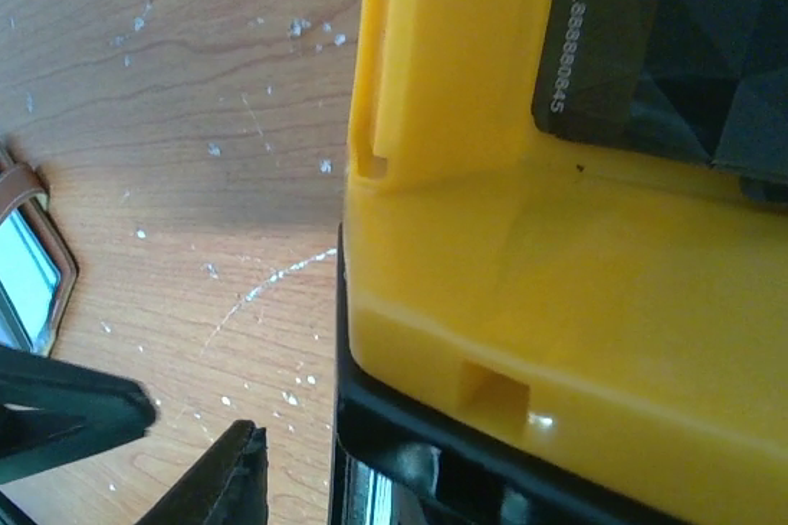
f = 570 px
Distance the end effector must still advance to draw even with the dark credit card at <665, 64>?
3.1 cm
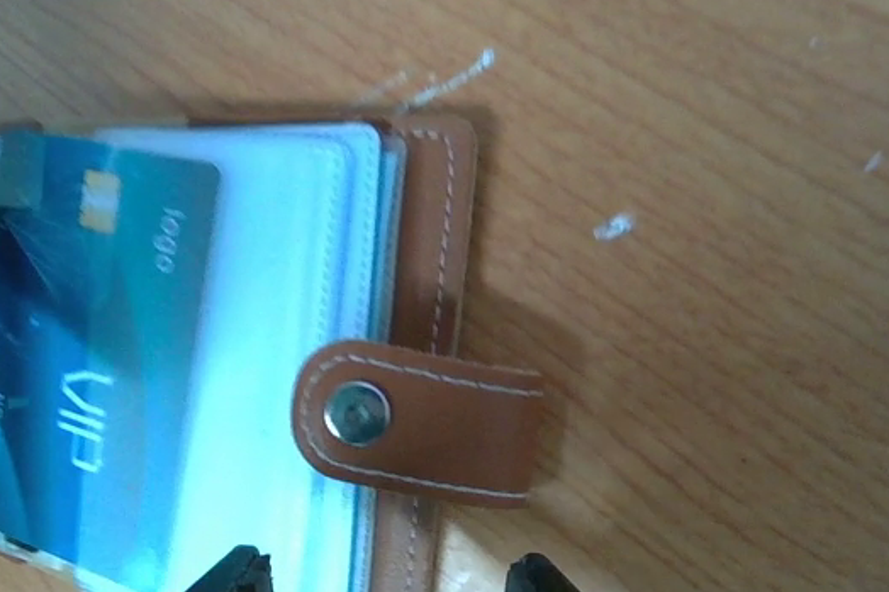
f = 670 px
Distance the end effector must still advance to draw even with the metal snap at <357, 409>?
1.4 cm
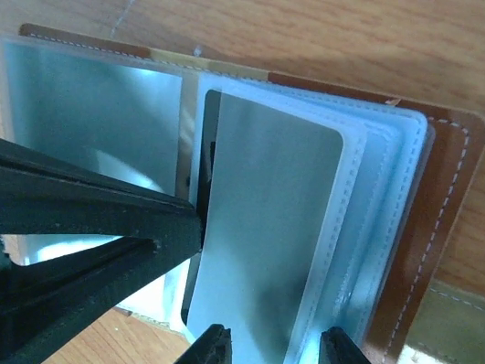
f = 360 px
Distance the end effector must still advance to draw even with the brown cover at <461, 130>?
1.3 cm
